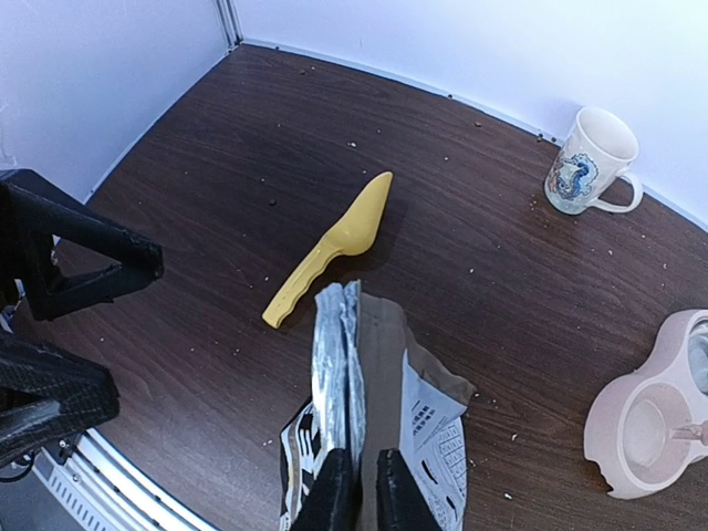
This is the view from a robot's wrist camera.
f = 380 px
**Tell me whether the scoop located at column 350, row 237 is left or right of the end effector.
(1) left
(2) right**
1

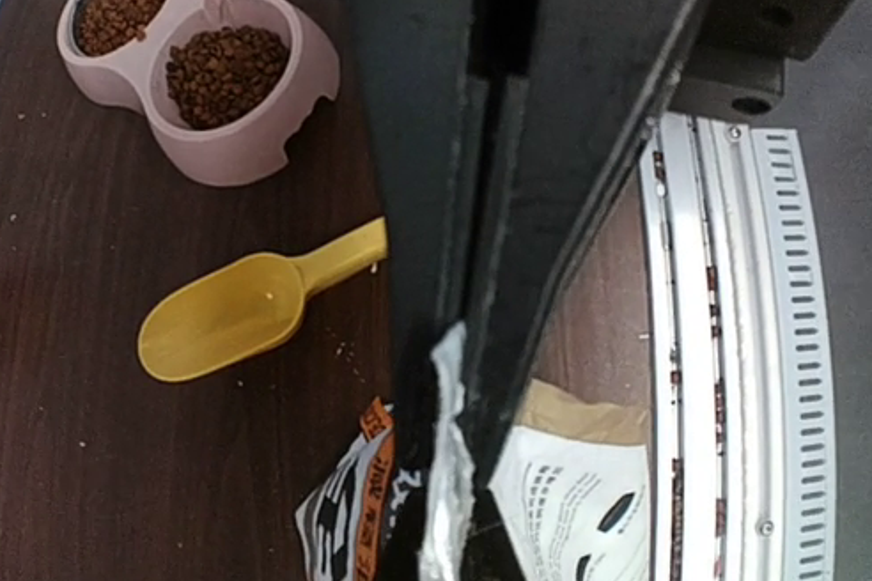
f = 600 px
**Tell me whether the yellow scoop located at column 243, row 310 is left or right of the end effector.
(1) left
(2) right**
1

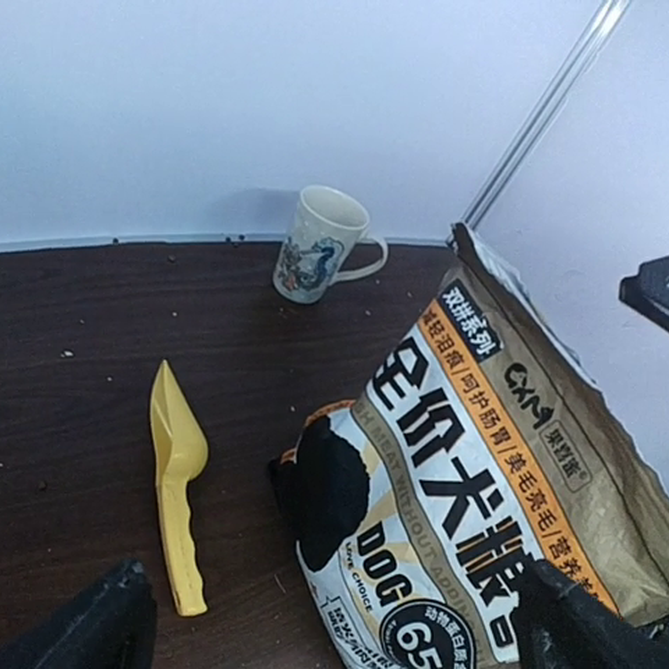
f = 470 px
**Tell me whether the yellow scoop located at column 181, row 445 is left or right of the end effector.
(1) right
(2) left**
2

